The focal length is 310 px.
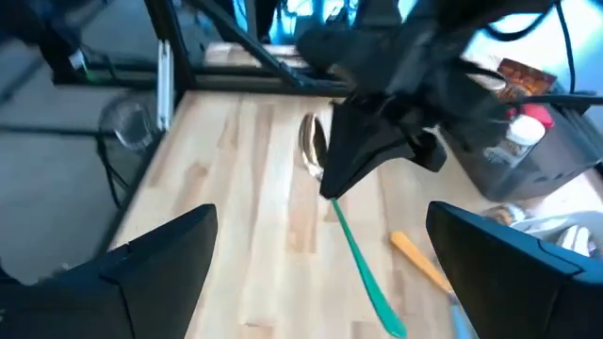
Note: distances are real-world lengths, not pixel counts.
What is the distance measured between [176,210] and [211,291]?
13.6 centimetres

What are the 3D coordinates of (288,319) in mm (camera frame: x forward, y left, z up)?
(355, 13, -176)

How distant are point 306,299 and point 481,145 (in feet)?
0.856

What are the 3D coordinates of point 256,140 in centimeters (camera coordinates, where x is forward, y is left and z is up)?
(54.0, 7.5, 4.8)

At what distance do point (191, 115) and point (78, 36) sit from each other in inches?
11.19

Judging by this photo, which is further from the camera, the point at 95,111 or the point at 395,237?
the point at 95,111

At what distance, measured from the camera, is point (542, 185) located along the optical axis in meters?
0.432

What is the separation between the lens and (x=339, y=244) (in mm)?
416

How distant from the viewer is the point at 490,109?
196 mm

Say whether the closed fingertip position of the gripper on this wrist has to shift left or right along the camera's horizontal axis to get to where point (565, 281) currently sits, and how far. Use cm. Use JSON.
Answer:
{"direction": "right", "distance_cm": 4.0}

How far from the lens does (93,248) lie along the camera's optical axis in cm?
40.9

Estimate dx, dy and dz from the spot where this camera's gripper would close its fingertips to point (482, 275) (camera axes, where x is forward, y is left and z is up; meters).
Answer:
(-0.029, -0.038, -0.010)

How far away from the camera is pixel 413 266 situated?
0.396 metres

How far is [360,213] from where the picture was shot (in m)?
0.447

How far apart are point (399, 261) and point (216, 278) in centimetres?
23.6

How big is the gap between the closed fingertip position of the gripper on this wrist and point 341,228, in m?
0.332

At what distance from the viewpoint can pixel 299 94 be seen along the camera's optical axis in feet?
2.028

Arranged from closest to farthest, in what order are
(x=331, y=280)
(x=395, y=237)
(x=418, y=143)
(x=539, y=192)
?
(x=418, y=143) < (x=331, y=280) < (x=395, y=237) < (x=539, y=192)

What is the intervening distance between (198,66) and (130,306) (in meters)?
0.653

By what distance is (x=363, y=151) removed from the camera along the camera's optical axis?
241 millimetres

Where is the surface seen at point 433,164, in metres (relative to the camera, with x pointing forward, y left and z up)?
(0.291, -0.127, 0.003)

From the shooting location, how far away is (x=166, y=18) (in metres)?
0.515

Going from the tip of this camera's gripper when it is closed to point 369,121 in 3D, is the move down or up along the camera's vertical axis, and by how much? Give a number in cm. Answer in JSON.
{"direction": "up", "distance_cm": 5.2}

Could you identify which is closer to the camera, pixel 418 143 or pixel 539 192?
pixel 418 143

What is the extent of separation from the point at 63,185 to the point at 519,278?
1.903 feet

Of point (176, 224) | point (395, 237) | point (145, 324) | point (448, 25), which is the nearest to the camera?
point (145, 324)

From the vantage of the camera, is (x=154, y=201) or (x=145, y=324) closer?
(x=145, y=324)
